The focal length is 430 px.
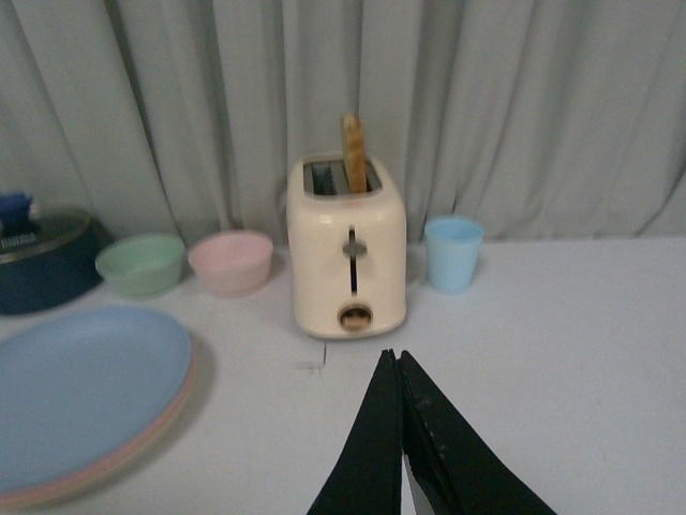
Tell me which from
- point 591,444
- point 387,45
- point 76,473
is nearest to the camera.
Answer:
point 76,473

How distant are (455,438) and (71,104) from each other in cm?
65.5

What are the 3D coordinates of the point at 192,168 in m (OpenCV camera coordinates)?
(-0.220, -0.136, 0.619)

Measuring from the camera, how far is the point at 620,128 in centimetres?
58.7

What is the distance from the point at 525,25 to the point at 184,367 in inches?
21.46

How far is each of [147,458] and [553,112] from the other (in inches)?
24.89

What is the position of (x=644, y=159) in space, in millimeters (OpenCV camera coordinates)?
(440, -151, 617)

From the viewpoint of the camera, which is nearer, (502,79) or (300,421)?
(300,421)

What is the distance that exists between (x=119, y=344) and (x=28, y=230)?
0.749 feet

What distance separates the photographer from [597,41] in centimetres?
52.3

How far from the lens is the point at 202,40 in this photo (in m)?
0.53

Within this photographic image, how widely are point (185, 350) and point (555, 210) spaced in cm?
57.0

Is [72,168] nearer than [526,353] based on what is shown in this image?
No

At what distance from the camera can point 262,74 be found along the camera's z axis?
1.766ft

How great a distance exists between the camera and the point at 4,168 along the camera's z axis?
2.028 feet

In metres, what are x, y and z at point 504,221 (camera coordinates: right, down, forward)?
(0.250, -0.064, 0.662)

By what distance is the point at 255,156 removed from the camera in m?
0.59

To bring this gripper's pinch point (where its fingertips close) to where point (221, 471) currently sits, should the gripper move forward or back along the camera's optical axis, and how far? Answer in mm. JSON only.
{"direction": "forward", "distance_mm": 261}

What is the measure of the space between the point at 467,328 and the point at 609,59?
38.6 cm

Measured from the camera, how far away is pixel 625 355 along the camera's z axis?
472 mm

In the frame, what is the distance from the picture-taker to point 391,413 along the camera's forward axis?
78mm

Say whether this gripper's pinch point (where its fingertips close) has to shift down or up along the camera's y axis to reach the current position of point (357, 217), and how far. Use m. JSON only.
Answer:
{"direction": "up", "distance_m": 0.068}

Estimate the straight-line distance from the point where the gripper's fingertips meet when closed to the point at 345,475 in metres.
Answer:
0.04

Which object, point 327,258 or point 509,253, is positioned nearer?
point 327,258

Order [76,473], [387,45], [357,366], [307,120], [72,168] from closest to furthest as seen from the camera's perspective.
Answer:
[76,473] → [357,366] → [387,45] → [307,120] → [72,168]

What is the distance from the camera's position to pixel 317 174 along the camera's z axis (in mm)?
544

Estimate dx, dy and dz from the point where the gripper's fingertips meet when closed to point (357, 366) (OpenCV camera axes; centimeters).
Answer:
(0.7, 9.0, 36.4)
